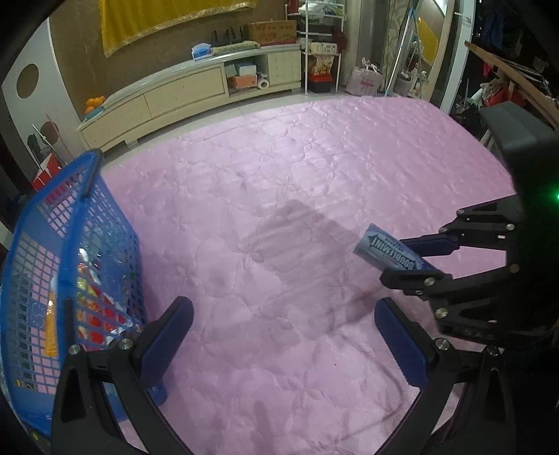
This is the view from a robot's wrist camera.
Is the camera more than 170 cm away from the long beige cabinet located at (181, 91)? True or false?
False
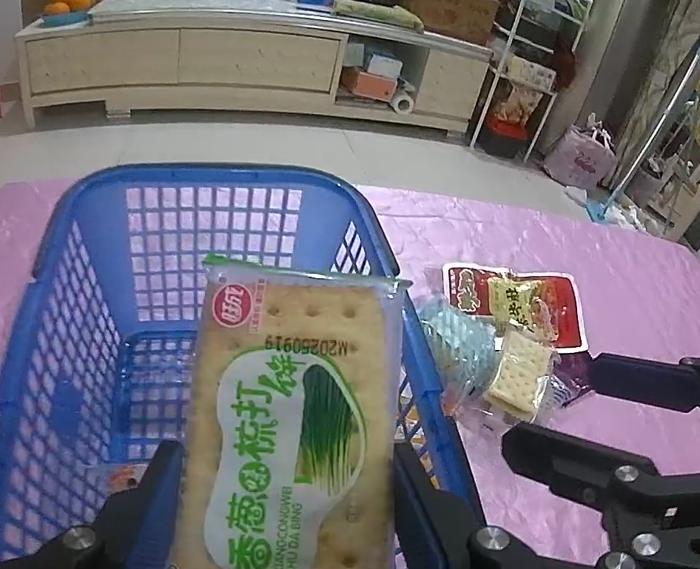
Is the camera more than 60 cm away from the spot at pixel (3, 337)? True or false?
False
